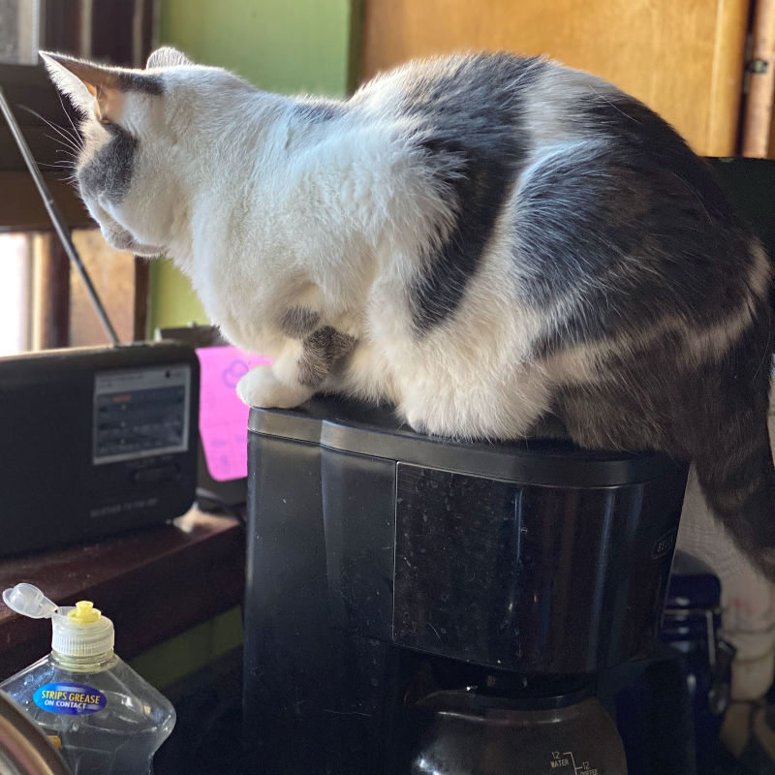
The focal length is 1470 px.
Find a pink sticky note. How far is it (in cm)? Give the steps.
Pixel: (224, 410)
Opposite edges: (224, 347), (225, 480)
Size in pixels = sqrt((225 - 224)^2 + (480 - 347)^2) = 133 px
Physical size: about 8.1 cm
Depth = focal length * physical size / size in pixels = 1470 * 8.1 / 133 = 89.5 cm
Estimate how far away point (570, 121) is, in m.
0.601
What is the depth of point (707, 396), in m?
0.606
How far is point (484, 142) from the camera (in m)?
0.599
